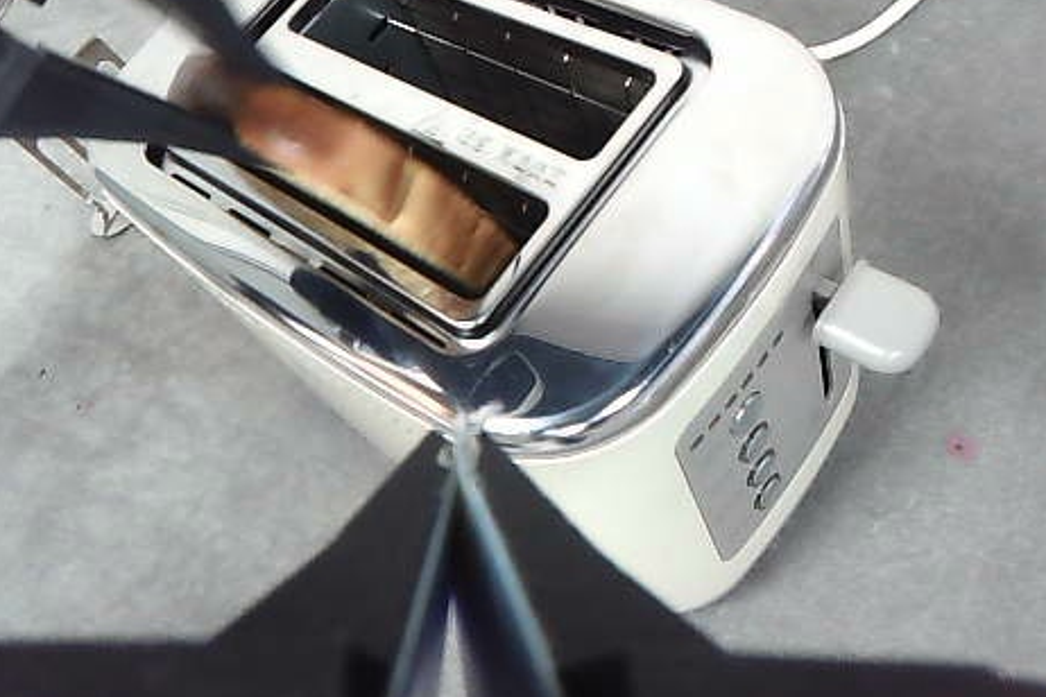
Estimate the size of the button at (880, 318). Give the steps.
Real size ≈ 2.7 cm
Endpoints: (857, 363), (902, 279)
Size in the image = sqrt((902 - 857)^2 + (363 - 279)^2) = 95 px
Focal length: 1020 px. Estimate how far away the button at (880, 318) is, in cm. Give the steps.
Distance from the camera = focal length * real size / size in the image = 1020 * 2.7 / 95 = 29.0 cm
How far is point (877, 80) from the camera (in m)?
0.496
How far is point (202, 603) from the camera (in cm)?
46.3
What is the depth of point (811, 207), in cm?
27.0
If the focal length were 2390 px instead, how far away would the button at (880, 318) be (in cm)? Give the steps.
Distance from the camera = focal length * real size / size in the image = 2390 * 2.7 / 95 = 67.9 cm
